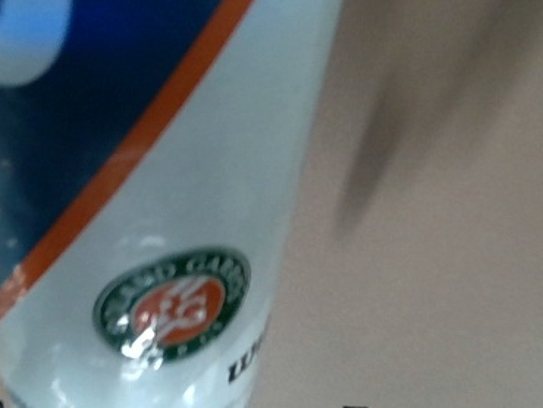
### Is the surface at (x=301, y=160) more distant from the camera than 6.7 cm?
yes

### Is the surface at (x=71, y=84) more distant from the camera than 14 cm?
no

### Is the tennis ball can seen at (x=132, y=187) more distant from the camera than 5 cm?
yes

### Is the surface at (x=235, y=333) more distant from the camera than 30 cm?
no

